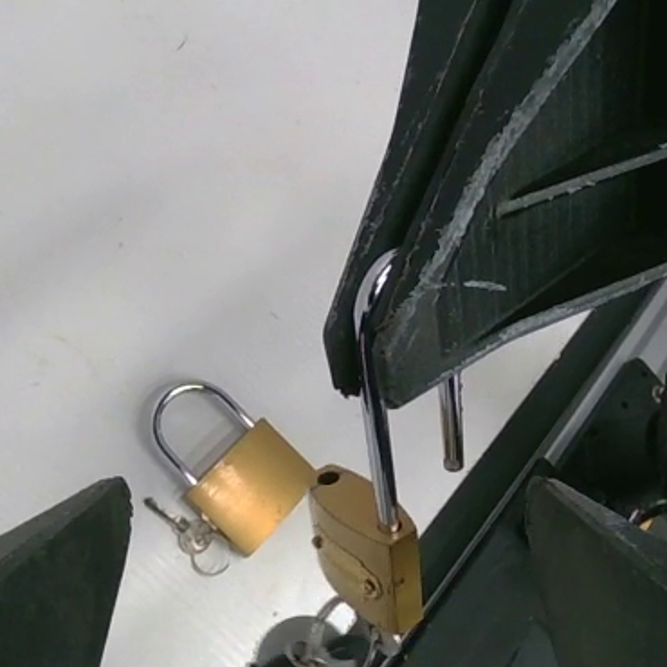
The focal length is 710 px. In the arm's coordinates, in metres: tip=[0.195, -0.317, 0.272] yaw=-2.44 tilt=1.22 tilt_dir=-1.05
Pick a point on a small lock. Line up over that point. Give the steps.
Small lock: pixel (370, 563)
Where the gripper would land: (327, 494)
Offset right in the picture ≈ 0.007 m
Offset up in the picture ≈ -0.014 m
Picture right, in the arm's axes = (cos(yaw), sin(yaw)) = (cos(-2.44), sin(-2.44)) = (-0.764, -0.645)
Picture up, in the arm's axes = (-sin(yaw), cos(yaw)) = (0.645, -0.764)
Move = offset right × picture right + offset up × picture up = 0.007 × (-0.764, -0.645) + (-0.014) × (0.645, -0.764) = (-0.014, 0.006) m
Target = tip + move = (0.195, -0.317) + (-0.014, 0.006) = (0.181, -0.311) m
Distance to move = √((-0.014)² + 0.006²) = 0.015 m
Lined up already (within 0.02 m)? 0.015 < 0.02, so yes
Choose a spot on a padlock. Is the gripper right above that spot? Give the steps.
Padlock: pixel (262, 478)
Where the gripper would land: (327, 494)
Offset right in the picture ≈ 0.069 m (measured in the arm's xy plane; from this camera angle, the point appears left of the landing spot)
Offset up in the picture ≈ 0.055 m
Picture right, in the arm's axes = (cos(yaw), sin(yaw)) = (cos(-2.44), sin(-2.44)) = (-0.764, -0.645)
Picture up, in the arm's axes = (-sin(yaw), cos(yaw)) = (0.645, -0.764)
Move = offset right × picture right + offset up × picture up = 0.069 × (-0.764, -0.645) + 0.055 × (0.645, -0.764) = (-0.017, -0.087) m
Target = tip + move = (0.195, -0.317) + (-0.017, -0.087) = (0.178, -0.404) m
Distance to move = √((-0.017)² + (-0.087)²) = 0.089 m
Lined up (within 0.02 m)? 0.089 ≥ 0.02, so no
